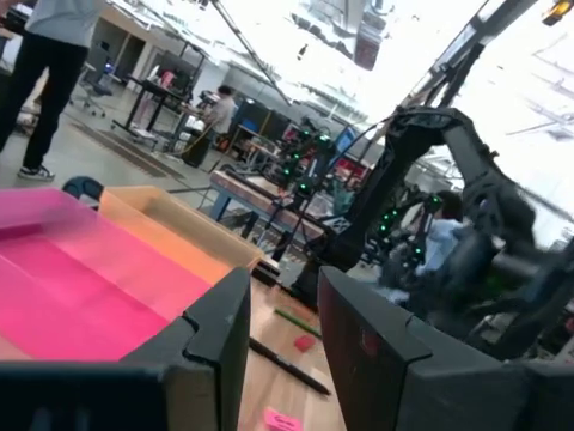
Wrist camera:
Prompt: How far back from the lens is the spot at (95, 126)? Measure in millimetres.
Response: 4798 mm

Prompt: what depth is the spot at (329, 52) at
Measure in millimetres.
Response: 4863 mm

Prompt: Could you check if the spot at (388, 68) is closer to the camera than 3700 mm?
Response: no

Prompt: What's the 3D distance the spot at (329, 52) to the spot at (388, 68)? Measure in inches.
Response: 29.2 in

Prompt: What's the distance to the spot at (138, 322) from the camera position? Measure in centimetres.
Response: 43.4 cm

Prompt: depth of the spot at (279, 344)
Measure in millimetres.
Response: 573 mm

